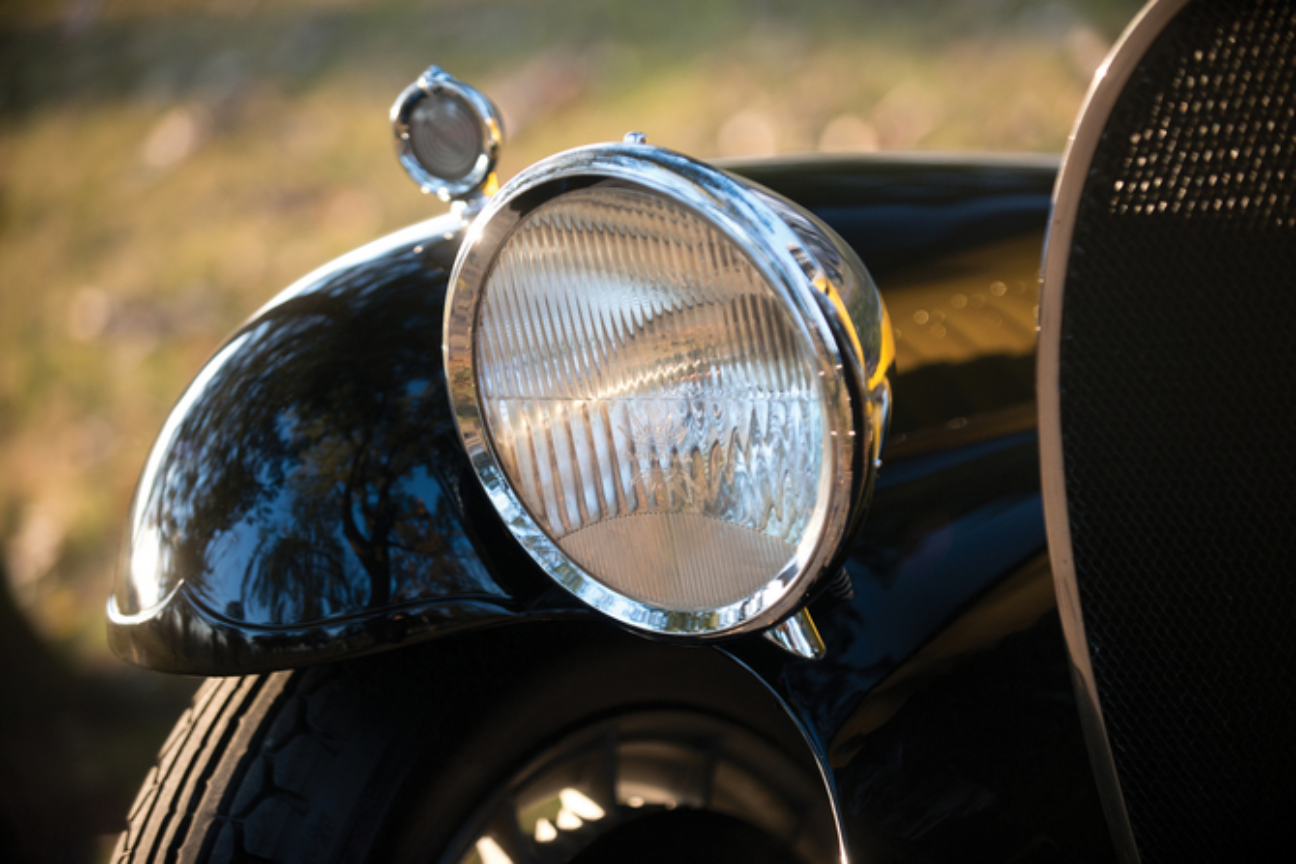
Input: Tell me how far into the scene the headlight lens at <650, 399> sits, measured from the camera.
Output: 79.0 cm
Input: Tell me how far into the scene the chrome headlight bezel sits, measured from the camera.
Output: 69.1 cm
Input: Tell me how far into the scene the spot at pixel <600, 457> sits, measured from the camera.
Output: 81.5 cm
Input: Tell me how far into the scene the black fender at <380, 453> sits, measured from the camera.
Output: 91.1 cm
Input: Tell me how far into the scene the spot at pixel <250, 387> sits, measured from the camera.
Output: 94.6 cm
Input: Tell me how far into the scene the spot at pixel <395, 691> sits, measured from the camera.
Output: 95.0 cm
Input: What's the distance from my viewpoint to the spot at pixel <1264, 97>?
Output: 74.8 cm
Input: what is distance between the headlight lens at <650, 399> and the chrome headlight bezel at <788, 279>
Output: 13.0 cm
